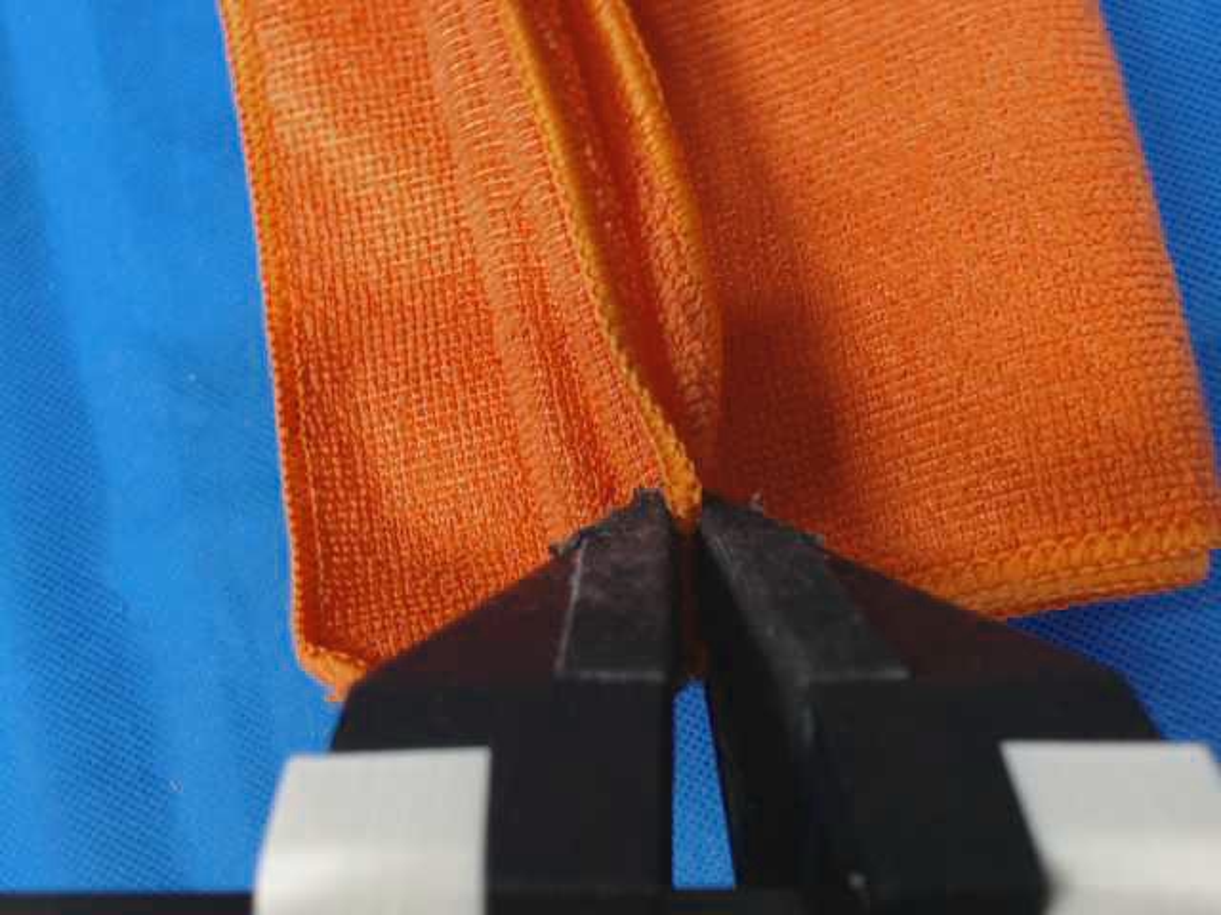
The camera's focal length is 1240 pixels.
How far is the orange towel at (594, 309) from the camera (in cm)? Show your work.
Real size ~ 13.0 cm
Opposite edges: (272, 346), (1161, 246)
Size in the image = sqrt((1161 - 272)**2 + (346 - 246)**2) = 895 px
Distance from the camera = focal length * real size / size in the image = 1240 * 13.0 / 895 = 18.0 cm
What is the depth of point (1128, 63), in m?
0.201
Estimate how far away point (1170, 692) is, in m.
0.184
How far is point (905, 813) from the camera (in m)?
0.076
